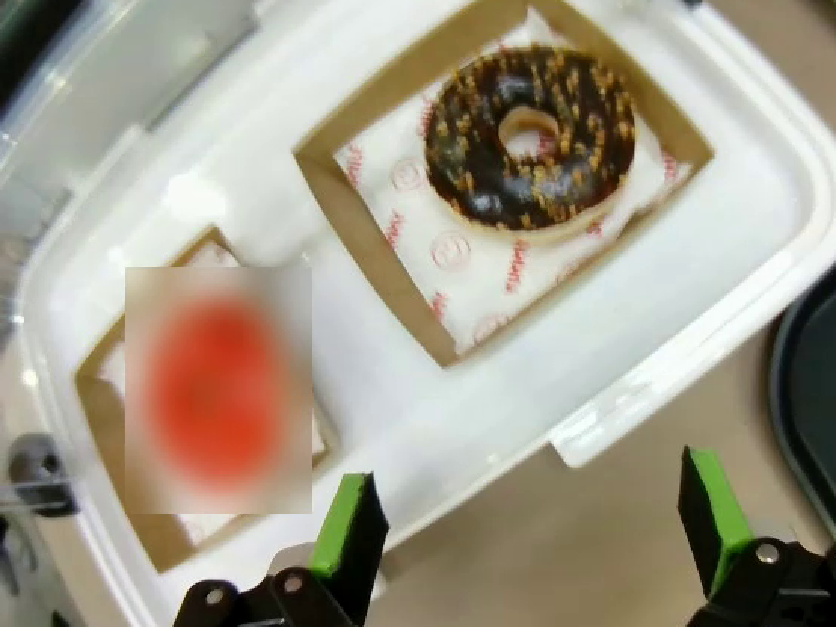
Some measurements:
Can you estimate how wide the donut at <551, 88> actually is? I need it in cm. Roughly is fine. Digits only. 9
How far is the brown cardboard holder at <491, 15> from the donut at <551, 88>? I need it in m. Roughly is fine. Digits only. 0.06
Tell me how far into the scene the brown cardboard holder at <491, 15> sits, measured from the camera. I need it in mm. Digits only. 241
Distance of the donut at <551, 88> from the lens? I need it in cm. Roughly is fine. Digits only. 22
